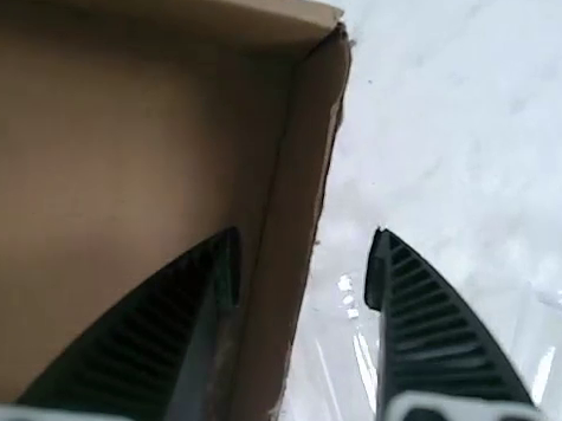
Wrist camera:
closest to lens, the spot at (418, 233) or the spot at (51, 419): the spot at (51, 419)
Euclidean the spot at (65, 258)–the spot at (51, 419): 101 millimeters
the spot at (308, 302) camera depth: 179 millimeters
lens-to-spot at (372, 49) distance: 172 millimeters
